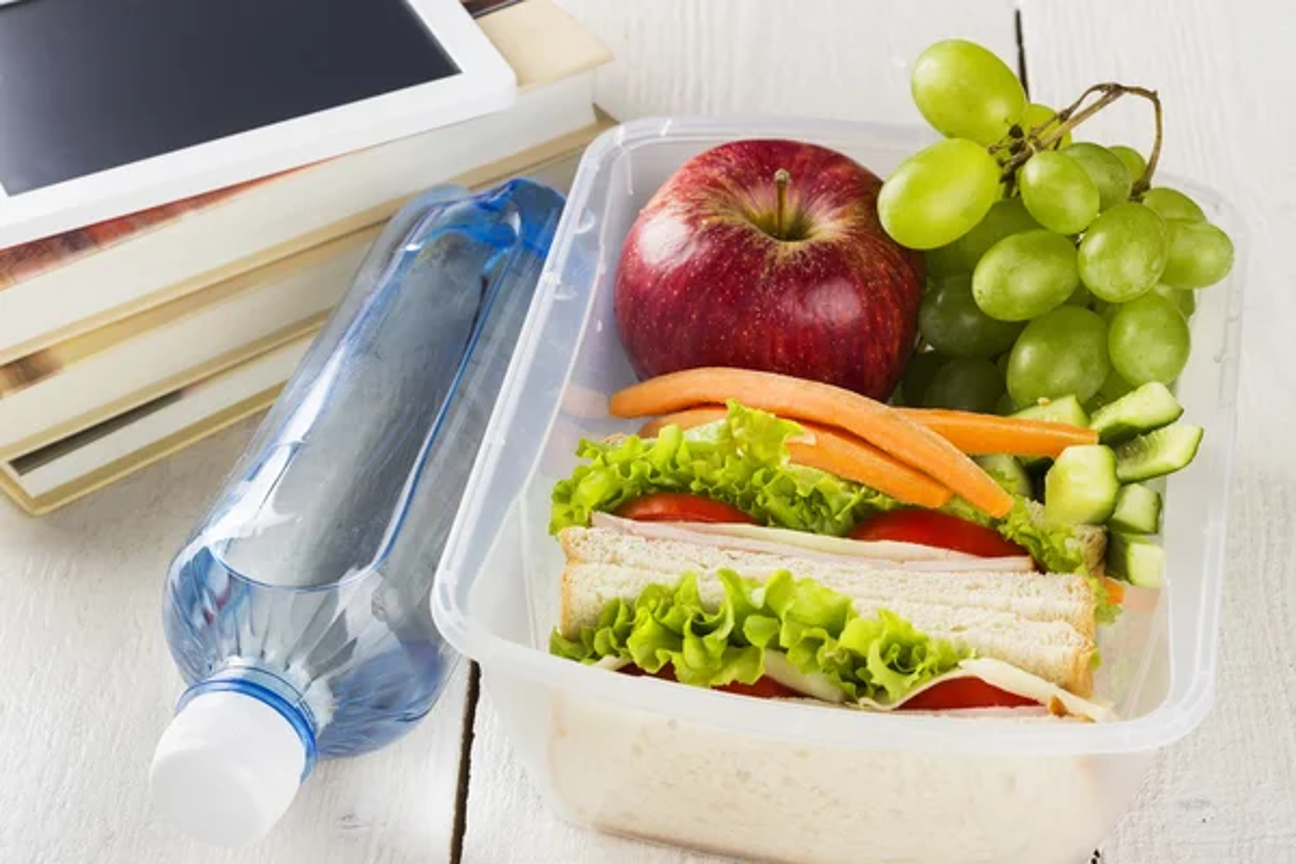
Judging from the image, the sandwich @ (819, 571) is about 12 centimeters long.
Edge to edge, the plastic water bottle @ (346, 519) spans 5 centimeters.
Physically, the bread slice @ (919, 597) is about 11 centimeters in length.
Physically, the carrot stick @ (821, 411) is about 10 centimeters in length.
